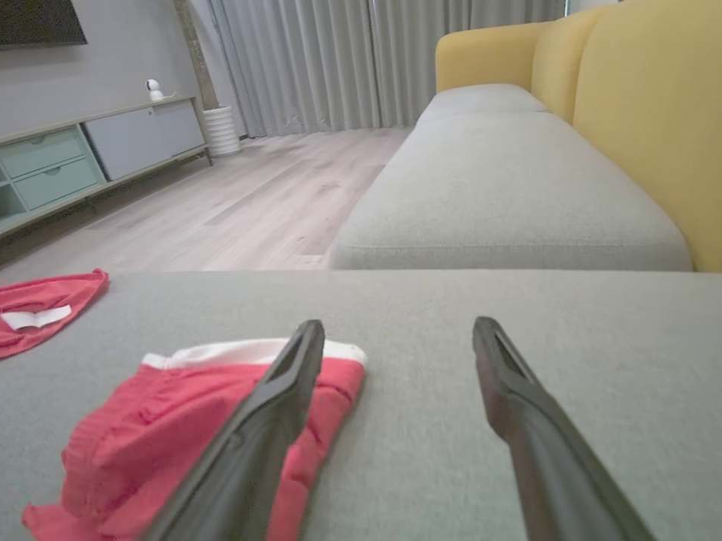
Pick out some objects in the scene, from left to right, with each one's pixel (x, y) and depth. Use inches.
red cloth garment: [124, 460]; 7.0 in
white plant pot: [222, 139]; 120.6 in
gray curtain: [295, 66]; 134.4 in

